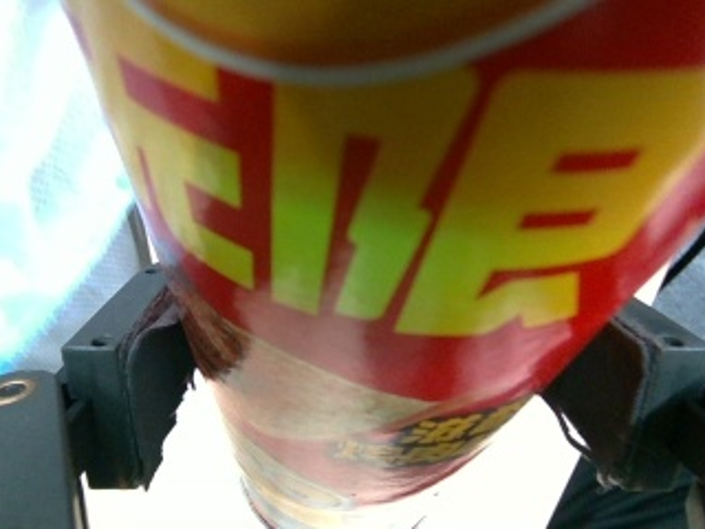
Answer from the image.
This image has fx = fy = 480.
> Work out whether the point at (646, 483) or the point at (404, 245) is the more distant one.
point at (646, 483)
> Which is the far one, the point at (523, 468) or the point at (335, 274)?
point at (523, 468)
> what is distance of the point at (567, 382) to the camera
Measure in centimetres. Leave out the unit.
9.1
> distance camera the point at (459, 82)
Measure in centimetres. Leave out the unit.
3.2
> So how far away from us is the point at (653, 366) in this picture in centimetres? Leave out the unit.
7.4
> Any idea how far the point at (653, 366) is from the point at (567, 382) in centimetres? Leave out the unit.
1.9
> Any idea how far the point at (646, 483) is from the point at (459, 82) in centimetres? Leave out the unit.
7.8
